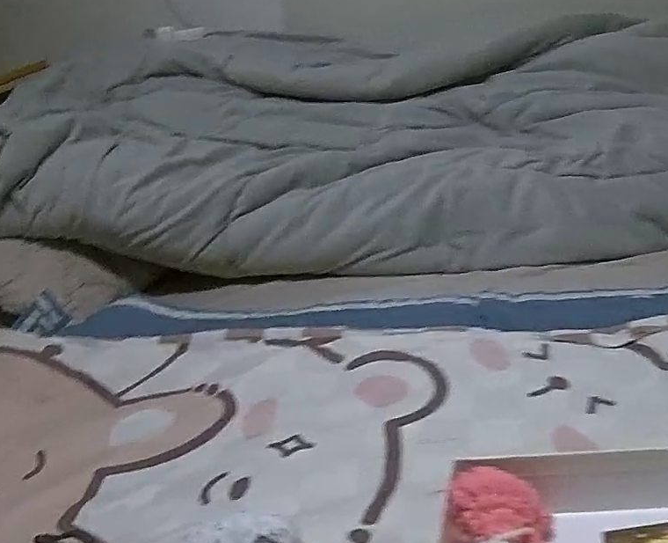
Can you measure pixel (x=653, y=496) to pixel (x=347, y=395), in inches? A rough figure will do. 10 inches
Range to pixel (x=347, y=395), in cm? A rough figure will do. 55 centimetres
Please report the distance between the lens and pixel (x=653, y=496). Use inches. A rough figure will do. 15 inches
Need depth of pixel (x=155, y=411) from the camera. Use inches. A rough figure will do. 23 inches
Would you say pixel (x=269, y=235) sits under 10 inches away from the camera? no
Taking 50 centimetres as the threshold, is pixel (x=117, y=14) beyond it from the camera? yes
